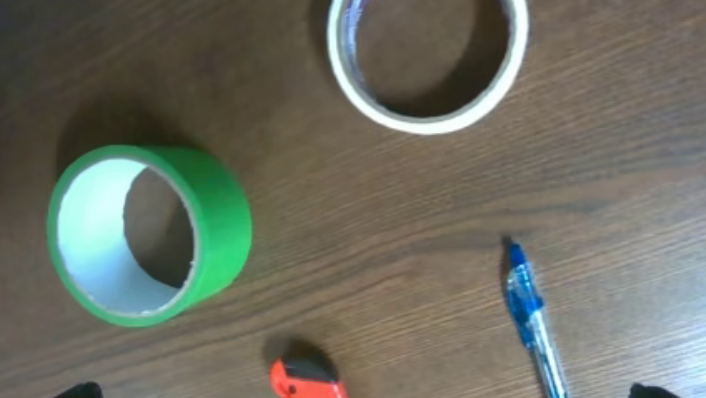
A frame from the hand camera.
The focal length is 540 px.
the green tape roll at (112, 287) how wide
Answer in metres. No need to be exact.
0.10 metres or so.
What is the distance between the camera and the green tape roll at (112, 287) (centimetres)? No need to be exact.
Estimated at 29 centimetres.
